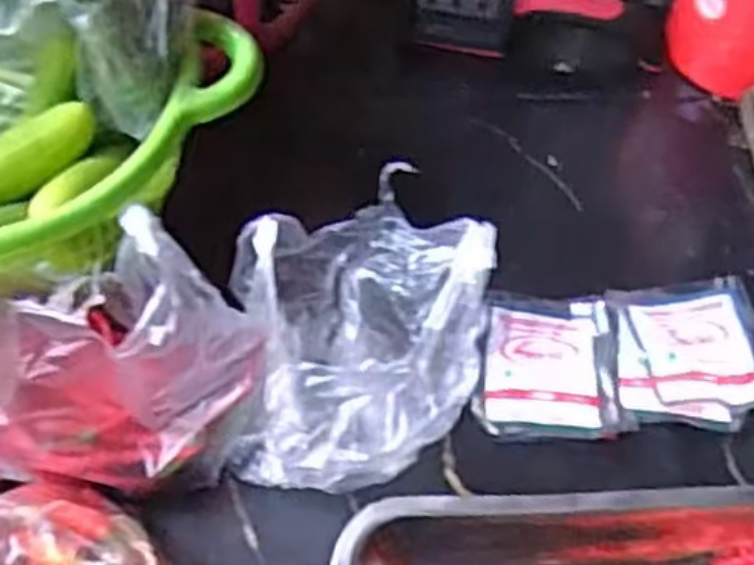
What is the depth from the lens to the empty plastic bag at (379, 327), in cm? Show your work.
Opposite edges: (385, 164), (383, 484)
Real size parallel to the image plane ~ 17.2 cm
Apparent size = sqrt((385 - 383)**2 + (484 - 164)**2) = 320 px
Focal length ~ 970 px
Depth = focal length * real size / apparent size = 970 * 17.2 / 320 = 52.1 cm
